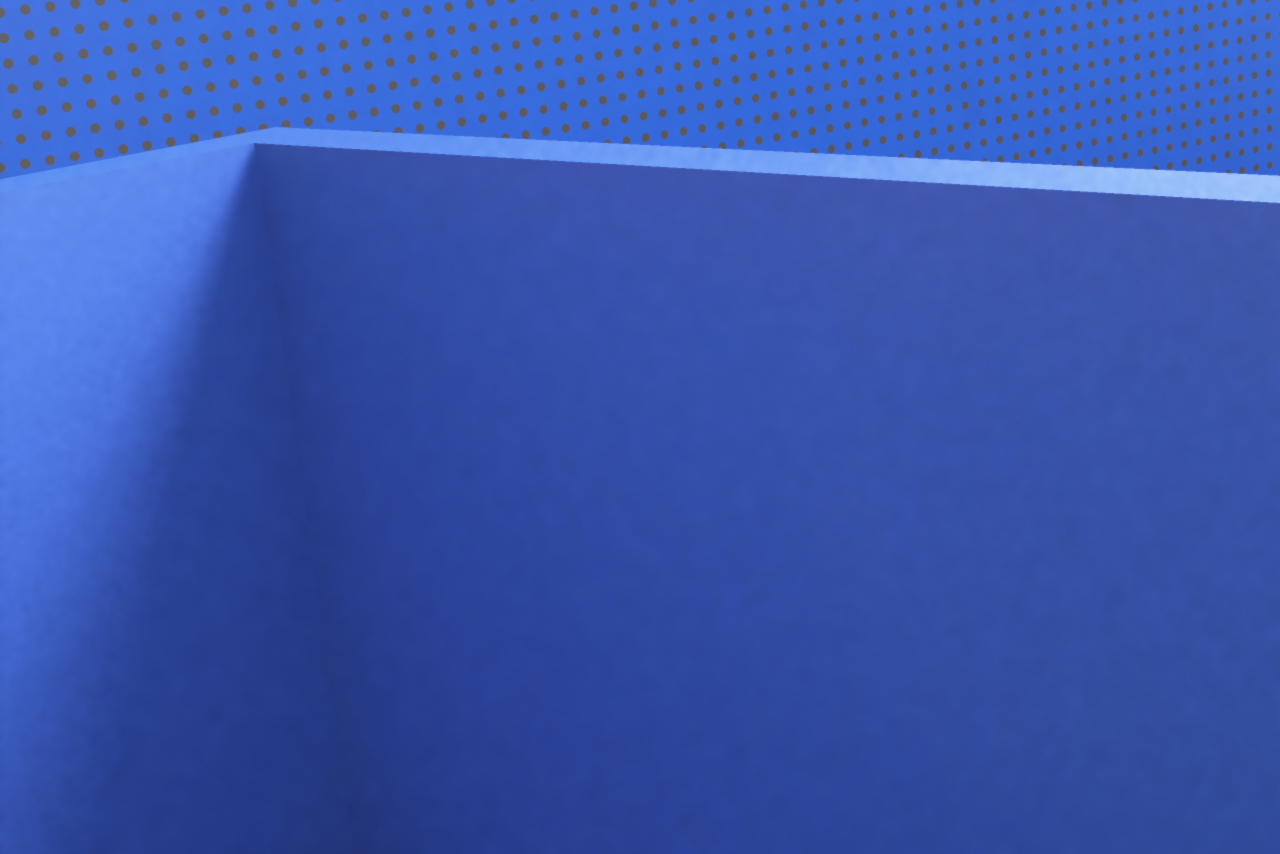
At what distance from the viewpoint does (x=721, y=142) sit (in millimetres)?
3991

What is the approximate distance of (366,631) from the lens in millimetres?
294

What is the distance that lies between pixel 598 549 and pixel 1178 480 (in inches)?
3.22

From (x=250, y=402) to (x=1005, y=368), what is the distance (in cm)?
12.2

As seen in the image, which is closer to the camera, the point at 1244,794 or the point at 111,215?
the point at 1244,794

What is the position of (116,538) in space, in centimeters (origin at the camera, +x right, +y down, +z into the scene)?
(-6.8, 1.4, 27.7)

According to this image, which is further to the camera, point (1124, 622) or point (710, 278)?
point (710, 278)

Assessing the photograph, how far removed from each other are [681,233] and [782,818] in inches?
2.64

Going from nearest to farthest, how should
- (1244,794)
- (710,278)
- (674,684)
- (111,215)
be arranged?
(1244,794), (710,278), (674,684), (111,215)

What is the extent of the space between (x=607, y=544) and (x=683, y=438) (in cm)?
2.1

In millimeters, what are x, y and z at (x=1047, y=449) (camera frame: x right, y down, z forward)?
(38, 2, 202)

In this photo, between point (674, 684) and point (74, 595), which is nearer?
point (674, 684)

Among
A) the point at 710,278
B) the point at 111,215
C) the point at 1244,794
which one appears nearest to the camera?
the point at 1244,794

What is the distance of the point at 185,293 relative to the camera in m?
0.280

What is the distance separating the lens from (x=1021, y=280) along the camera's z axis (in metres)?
0.199

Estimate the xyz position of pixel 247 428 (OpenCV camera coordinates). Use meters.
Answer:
(-0.053, 0.000, 0.289)

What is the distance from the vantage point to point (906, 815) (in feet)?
0.747

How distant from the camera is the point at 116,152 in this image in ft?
11.392

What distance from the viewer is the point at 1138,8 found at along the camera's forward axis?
4.386 m

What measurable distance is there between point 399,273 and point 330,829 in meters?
0.088

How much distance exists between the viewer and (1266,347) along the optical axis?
0.182 metres

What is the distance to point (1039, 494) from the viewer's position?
20.4cm
